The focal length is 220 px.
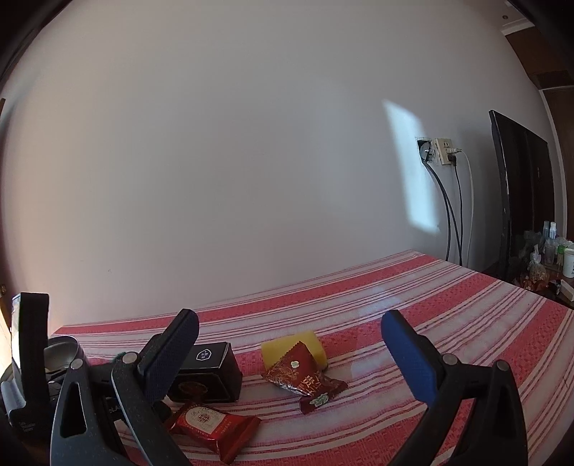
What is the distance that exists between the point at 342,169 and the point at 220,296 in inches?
14.99

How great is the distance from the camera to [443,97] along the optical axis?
440 millimetres

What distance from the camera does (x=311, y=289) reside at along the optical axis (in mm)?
417

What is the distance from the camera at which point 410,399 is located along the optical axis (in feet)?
0.45

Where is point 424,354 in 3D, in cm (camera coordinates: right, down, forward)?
(5.2, 4.0, 6.7)

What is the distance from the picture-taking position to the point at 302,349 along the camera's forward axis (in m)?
0.18

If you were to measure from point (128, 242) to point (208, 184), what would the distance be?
9.14 inches

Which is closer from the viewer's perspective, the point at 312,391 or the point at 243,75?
the point at 312,391

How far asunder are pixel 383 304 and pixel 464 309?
125 millimetres

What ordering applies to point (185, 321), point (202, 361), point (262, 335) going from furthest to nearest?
point (262, 335), point (202, 361), point (185, 321)

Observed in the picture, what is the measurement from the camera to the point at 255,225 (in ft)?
1.43

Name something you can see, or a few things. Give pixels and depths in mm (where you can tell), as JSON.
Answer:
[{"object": "dark monitor", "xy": [520, 194]}, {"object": "red snack packet", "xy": [215, 427], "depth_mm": 125}]

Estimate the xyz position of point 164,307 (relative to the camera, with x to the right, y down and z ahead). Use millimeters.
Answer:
(-293, 132, 442)

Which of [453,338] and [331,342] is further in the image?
[331,342]

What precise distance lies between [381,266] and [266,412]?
0.37 meters

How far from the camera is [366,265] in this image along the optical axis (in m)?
0.47

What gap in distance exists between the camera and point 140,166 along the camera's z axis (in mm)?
368

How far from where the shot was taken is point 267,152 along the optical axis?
0.41 meters
